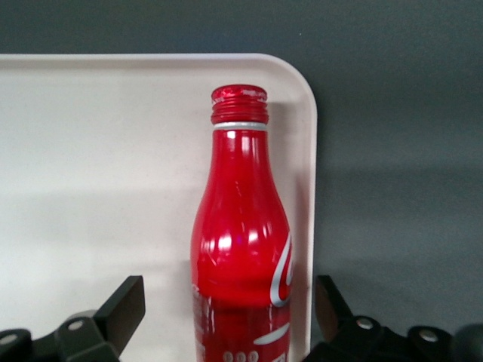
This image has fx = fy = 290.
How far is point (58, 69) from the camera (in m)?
0.175
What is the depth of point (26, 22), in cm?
17.5
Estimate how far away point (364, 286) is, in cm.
17.7
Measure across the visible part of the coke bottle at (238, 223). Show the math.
True size ≈ 4.8 cm
Edge pixels: (194, 223), (288, 223)
Size in pixels = 288 − 194 = 94 px
